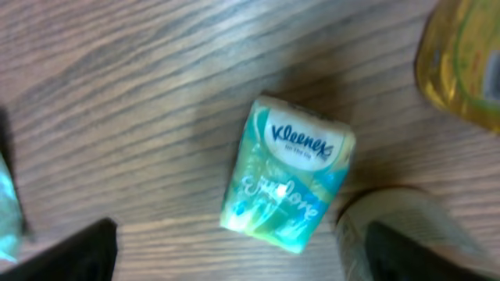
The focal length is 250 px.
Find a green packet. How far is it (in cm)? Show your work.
Pixel: (295, 144)
Endpoints: (237, 158), (335, 193)
Size in the image = √((335 − 237)² + (193 − 158)²) = 104 px
True size ≈ 5.1 cm
Depth = focal length × true size ÷ size in the image = 250 × 5.1 ÷ 104 = 12.3 cm
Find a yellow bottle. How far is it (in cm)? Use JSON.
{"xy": [462, 22], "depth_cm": 9.8}
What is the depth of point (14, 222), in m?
0.192
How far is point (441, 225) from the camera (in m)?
0.119
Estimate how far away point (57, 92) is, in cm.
15.7
